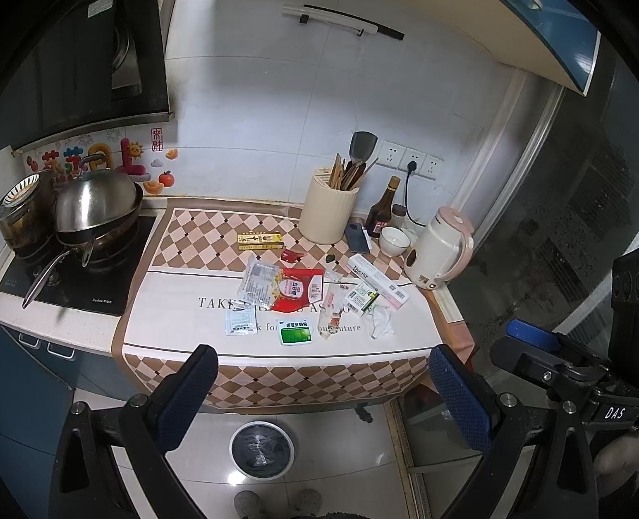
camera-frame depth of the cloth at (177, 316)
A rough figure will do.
51cm
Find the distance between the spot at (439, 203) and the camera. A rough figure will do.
95cm
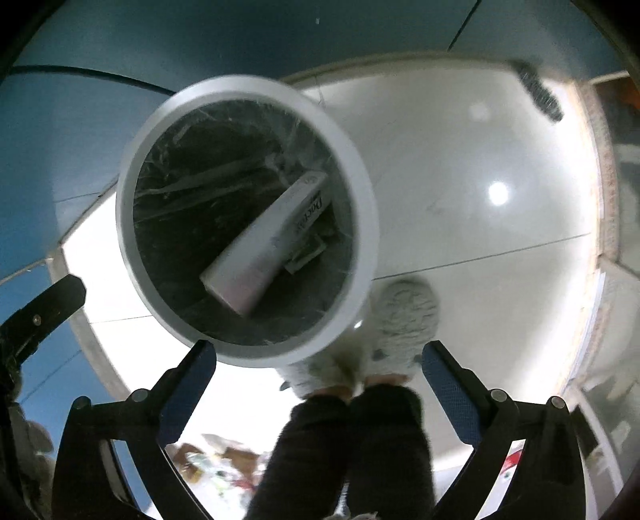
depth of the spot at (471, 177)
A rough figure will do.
31cm
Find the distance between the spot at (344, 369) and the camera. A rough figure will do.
43cm
